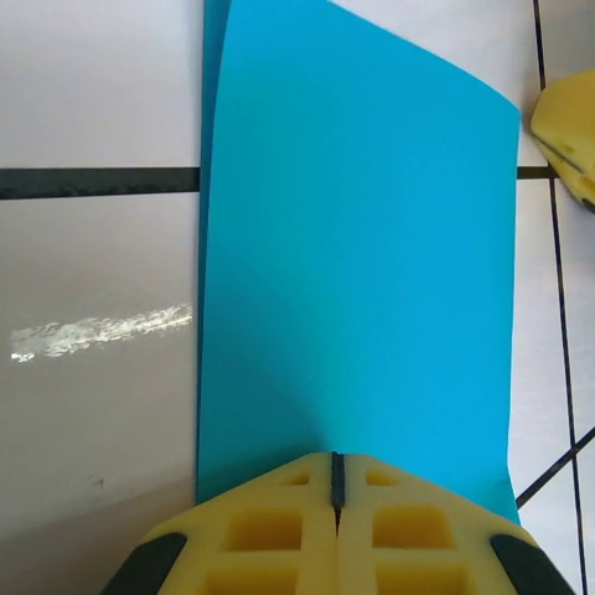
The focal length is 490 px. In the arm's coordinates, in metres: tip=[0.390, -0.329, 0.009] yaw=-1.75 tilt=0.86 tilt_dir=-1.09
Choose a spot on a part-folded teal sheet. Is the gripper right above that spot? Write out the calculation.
Part-folded teal sheet: at (361, 166)
Where the gripper would land: (320, 472)
Gap right in the picture ≈ 0.010 m
Gap up in the picture ≈ 0.063 m
Picture right, in the arm's axes = (cos(yaw), sin(yaw)) = (cos(-1.75), sin(-1.75)) = (-0.178, -0.984)
Picture up, in the arm's axes = (-sin(yaw), cos(yaw)) = (0.984, -0.178)
Move = gap right * picture right + gap up * picture up = 0.010 * (-0.178, -0.984) + 0.063 * (0.984, -0.178) = (0.060, -0.021) m
Goal = tip + move = (0.390, -0.329) + (0.060, -0.021) = (0.450, -0.350) m
Length of the move = sqrt(0.060^2 + (-0.021)^2) = 0.064 m
Lined up (within 0.02 m)? 0.064 >= 0.02, so no
